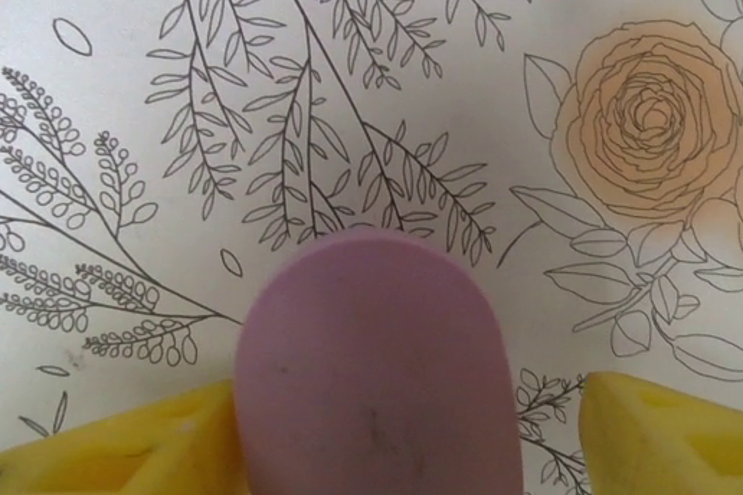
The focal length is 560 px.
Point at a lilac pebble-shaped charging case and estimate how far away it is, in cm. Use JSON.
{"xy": [376, 406], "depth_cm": 7.7}
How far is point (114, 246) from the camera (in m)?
0.099
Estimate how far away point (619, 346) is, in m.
0.110
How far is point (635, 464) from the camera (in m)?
0.072
